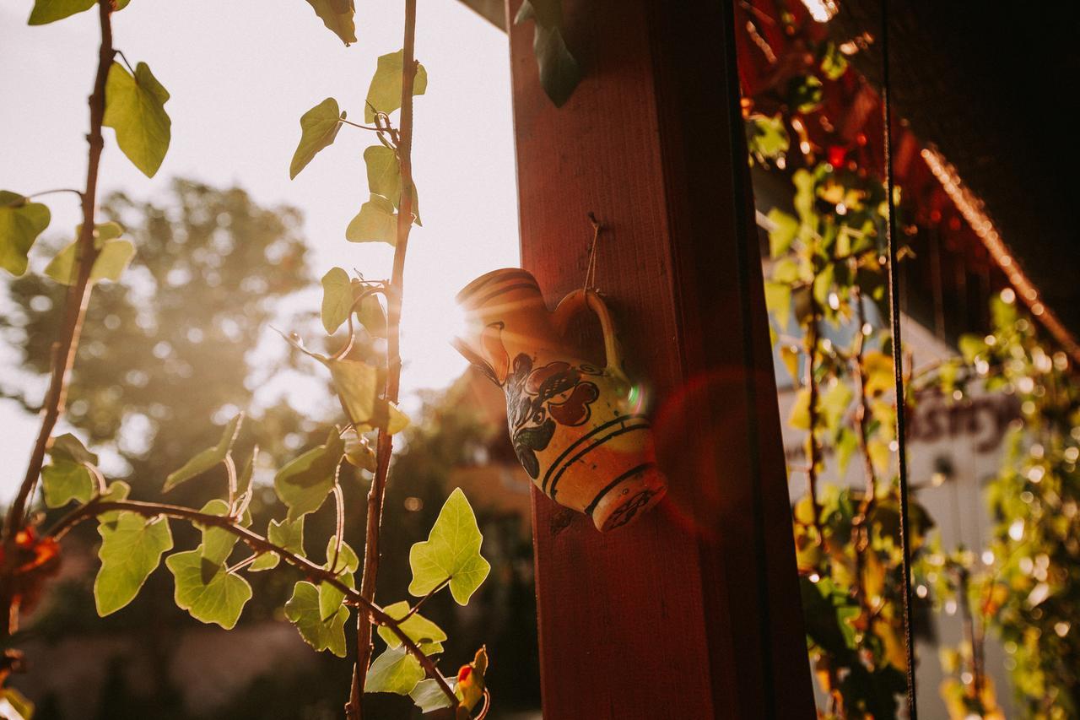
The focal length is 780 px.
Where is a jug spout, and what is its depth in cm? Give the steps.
Location: (502, 322)
Edges: (488, 376), (516, 268)
Span in the image = √((516 − 488)² + (376 − 268)²) = 112 px
True span ≈ 6.5 cm
Depth = focal length × true span / span in the image = 780 × 6.5 / 112 = 45.3 cm
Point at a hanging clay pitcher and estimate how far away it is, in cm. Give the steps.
Location: (563, 397)
Edges: (485, 274), (636, 516)
Span in the image = √((636 − 485)² + (516 − 274)²) = 285 px
True span ≈ 15.8 cm
Depth = focal length × true span / span in the image = 780 × 15.8 / 285 = 43.2 cm
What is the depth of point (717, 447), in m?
0.47
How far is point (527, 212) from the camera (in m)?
0.56
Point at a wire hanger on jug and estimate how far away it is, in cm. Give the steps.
Location: (592, 255)
Edges: (589, 289), (592, 211)
Span in the image = √((592 − 589)² + (289 − 211)²) = 78 px
True span ≈ 5.0 cm
Depth = focal length × true span / span in the image = 780 × 5.0 / 78 = 50.0 cm
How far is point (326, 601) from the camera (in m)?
0.39
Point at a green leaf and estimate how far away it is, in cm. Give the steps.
Location: (450, 553)
Edges: (433, 589), (465, 494)
Span in the image = √((465 − 433)² + (589 − 494)²) = 100 px
True span ≈ 5.5 cm
Depth = focal length × true span / span in the image = 780 × 5.5 / 100 = 42.9 cm
